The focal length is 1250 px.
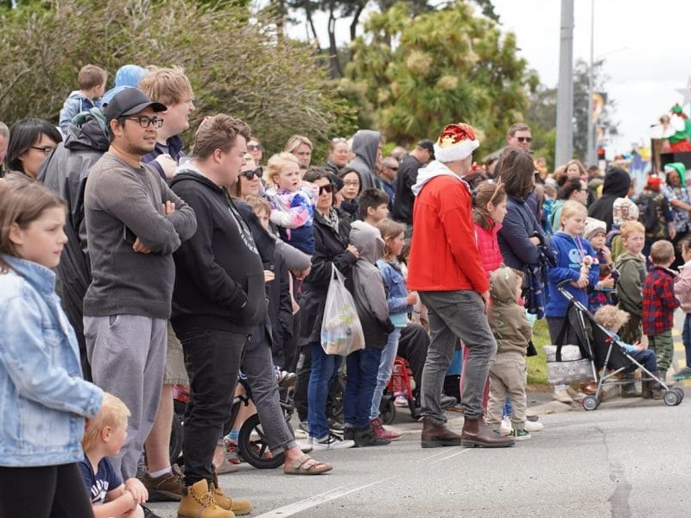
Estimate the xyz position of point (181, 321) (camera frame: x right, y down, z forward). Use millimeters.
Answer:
(-854, 327, 6514)

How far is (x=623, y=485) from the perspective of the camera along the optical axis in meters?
7.08

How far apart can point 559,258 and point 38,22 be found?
6951 millimetres

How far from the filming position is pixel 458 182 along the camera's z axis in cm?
869

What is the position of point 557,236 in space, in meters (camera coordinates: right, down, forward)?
(1.93, -0.21, 11.31)

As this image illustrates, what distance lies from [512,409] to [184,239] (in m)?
3.95

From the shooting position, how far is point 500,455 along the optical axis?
846 centimetres

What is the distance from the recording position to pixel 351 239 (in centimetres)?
931

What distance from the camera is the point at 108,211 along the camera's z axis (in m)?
5.96

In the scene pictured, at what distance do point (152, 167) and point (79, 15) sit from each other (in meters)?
8.61

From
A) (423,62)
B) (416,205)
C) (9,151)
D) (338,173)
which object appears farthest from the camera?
(423,62)

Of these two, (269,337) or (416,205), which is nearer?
(269,337)

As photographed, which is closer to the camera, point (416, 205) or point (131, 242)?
point (131, 242)

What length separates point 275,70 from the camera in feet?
54.1

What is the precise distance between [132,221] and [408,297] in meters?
4.08

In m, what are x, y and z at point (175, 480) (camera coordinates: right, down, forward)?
(-0.93, 1.22, 6.85)

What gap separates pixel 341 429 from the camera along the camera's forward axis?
9.67 m

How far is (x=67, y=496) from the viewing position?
452 cm

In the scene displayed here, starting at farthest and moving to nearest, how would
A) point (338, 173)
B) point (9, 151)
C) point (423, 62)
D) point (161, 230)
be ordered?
point (423, 62) > point (338, 173) > point (9, 151) > point (161, 230)

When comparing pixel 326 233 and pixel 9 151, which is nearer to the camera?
pixel 9 151

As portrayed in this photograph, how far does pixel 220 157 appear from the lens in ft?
21.9

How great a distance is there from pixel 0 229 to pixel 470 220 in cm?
474

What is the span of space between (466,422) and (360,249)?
1.50 meters
